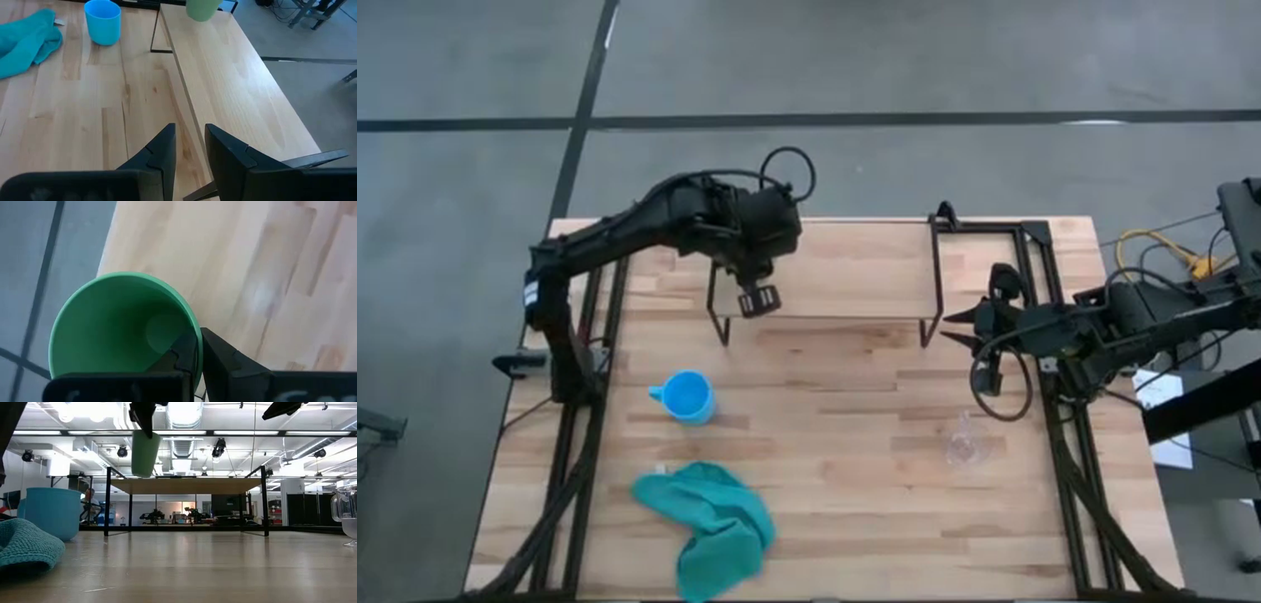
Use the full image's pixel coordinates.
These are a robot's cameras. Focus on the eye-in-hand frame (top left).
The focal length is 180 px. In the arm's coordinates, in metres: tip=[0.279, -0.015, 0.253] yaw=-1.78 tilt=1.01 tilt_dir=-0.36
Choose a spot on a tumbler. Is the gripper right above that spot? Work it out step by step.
Tumbler: pixel (202, 8)
Spot straight below the gripper: (148, 197)
Error right in the picture ≈ 0.059 m
Error up in the picture ≈ 0.326 m
Picture right, in the arm's axes = (cos(yaw), sin(yaw)) = (cos(-1.78), sin(-1.78)) = (-0.208, -0.978)
Picture up, in the arm's axes = (-sin(yaw), cos(yaw)) = (0.978, -0.208)
Move = error right × picture right + error up × picture up = 0.059 × (-0.208, -0.978) + 0.326 × (0.978, -0.208) = (0.307, -0.126) m
New position = tip + move = (0.279, -0.015) + (0.307, -0.126) = (0.586, -0.141) m
Length of the move = √(0.307² + (-0.126)²) = 0.332 m
Lined up (within 0.02 m)? 0.332 ≥ 0.02, so no
